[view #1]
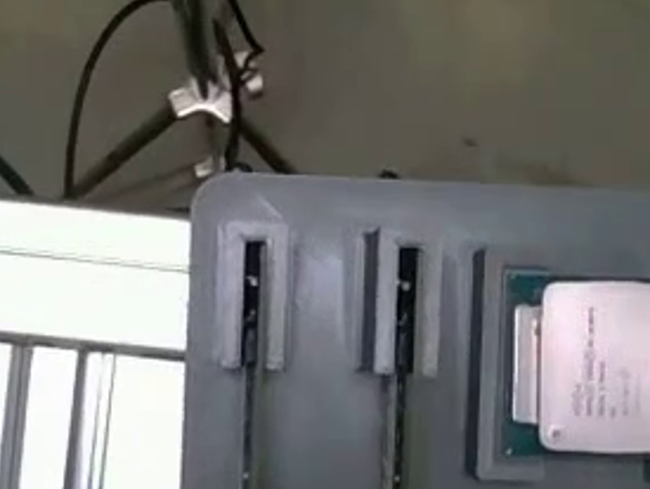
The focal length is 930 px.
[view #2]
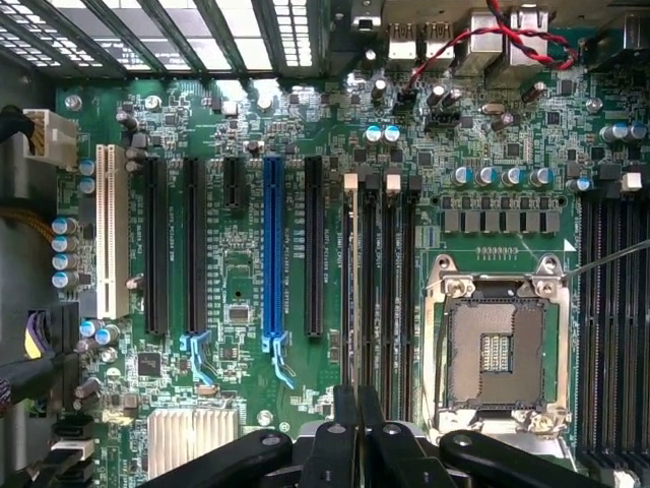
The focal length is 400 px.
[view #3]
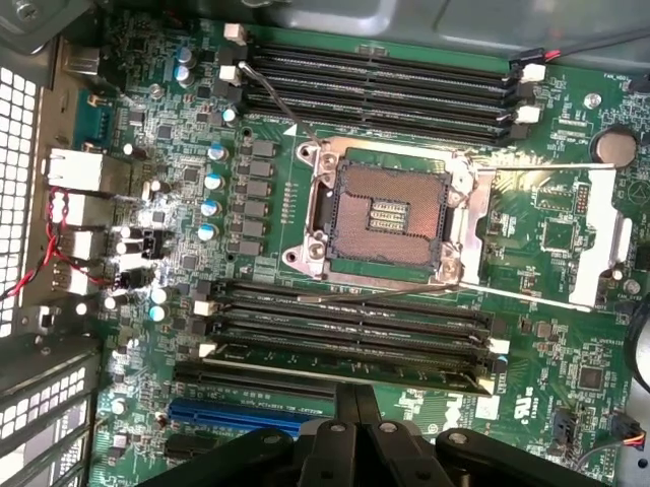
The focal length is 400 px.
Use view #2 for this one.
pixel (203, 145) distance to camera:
8.2 inches
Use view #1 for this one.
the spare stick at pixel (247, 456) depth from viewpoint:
9.1 inches
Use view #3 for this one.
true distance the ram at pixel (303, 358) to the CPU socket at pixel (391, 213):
3.4 inches
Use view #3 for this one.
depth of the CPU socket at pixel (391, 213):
8.3 inches
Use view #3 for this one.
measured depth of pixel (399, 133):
8.3 inches
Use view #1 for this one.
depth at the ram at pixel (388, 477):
9.3 inches
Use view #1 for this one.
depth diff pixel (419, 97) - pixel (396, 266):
36.0 inches
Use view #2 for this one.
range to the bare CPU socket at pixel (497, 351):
8.2 inches
